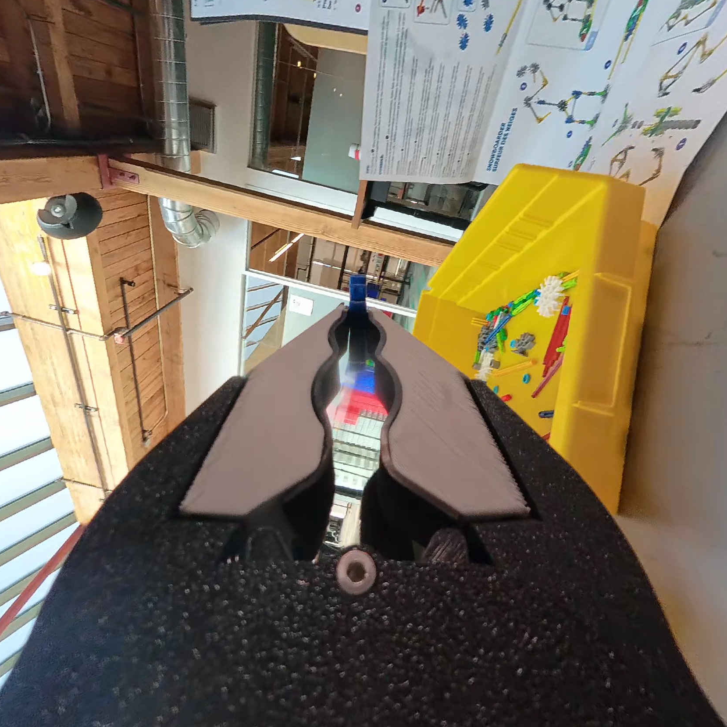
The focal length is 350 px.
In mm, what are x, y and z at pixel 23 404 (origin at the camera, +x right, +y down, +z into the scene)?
(-3792, 442, 3954)

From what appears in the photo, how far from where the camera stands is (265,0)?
39.3 centimetres

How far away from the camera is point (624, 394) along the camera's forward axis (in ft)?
0.69

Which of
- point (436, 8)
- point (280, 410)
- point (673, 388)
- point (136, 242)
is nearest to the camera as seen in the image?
point (280, 410)

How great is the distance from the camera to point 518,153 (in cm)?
39.5

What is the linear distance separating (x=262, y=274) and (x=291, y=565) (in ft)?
14.51

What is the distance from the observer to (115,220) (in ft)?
11.23

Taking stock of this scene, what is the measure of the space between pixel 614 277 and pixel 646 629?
0.20 meters

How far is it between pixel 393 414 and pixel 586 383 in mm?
158

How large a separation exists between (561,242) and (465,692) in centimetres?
30.9

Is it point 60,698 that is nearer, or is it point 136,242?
point 60,698

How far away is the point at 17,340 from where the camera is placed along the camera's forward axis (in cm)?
360.2

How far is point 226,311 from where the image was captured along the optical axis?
14.695ft

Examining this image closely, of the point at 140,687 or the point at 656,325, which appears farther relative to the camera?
the point at 656,325

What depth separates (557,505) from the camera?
0.07 metres

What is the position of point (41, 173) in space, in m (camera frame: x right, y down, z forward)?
(-1.865, -1.105, 1.995)

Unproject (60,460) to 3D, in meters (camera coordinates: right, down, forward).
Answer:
(-3.694, 1.164, 4.365)

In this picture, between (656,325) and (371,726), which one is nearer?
(371,726)

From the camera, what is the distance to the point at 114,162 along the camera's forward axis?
2.42m

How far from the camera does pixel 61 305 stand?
10.236ft

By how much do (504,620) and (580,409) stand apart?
0.585ft

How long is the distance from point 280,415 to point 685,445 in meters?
0.21

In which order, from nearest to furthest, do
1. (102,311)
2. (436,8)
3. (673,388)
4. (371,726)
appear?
(371,726) → (673,388) → (436,8) → (102,311)
